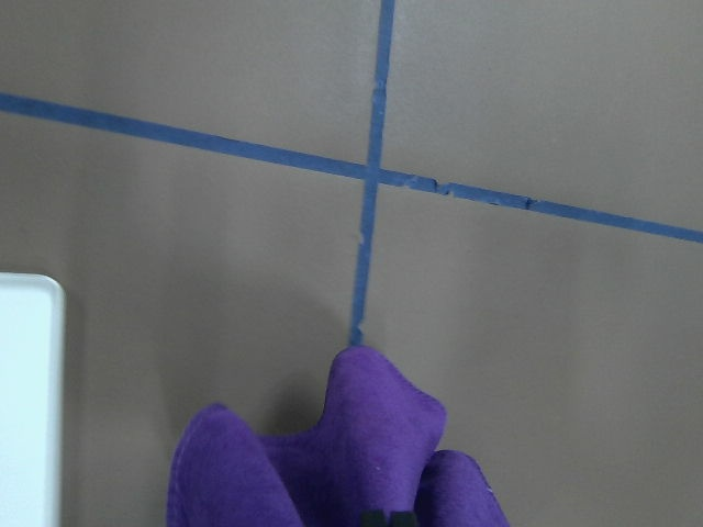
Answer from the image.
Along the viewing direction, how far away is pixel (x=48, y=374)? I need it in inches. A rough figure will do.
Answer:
Approximately 11 in
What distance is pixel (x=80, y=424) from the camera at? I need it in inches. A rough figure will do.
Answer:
Approximately 12 in
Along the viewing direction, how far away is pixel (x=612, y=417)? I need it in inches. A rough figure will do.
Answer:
Approximately 16 in
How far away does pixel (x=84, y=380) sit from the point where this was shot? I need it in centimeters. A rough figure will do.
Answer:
Approximately 30 cm
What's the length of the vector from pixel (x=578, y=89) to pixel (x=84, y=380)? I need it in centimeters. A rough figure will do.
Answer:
Approximately 41 cm
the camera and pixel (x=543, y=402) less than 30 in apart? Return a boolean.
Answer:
True
